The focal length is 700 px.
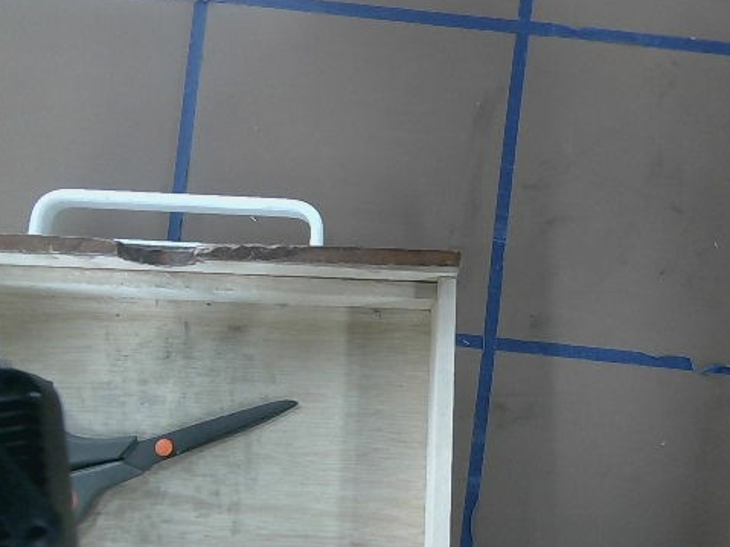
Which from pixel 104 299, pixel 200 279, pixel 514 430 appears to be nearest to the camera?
pixel 200 279

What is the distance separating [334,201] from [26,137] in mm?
236

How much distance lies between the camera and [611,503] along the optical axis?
515 mm

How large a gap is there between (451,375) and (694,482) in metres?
0.27

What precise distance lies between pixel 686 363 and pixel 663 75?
0.716 ft

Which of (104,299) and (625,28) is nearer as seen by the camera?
(104,299)

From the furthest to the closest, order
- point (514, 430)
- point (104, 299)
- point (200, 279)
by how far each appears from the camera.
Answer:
point (514, 430)
point (104, 299)
point (200, 279)

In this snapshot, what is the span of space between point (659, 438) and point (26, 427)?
45.6 cm

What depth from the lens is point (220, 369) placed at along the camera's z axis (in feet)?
1.37

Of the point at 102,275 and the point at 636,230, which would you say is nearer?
the point at 102,275

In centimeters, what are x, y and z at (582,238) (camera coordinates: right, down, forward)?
(16.4, -2.6, 52.6)

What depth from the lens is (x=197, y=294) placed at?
419 mm

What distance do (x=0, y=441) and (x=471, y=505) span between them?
1.283ft

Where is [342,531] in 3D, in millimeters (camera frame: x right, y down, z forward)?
(-13, 147, 396)

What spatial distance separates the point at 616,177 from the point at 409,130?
160 mm

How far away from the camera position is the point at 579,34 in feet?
1.75

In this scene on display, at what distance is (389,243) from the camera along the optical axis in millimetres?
530

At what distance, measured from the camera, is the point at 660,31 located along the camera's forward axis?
1.746ft

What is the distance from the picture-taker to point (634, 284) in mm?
523

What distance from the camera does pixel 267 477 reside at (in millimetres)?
404

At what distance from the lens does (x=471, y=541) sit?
0.52 meters

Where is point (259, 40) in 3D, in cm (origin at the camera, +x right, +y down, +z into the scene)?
(-7.9, -17.5, 54.1)
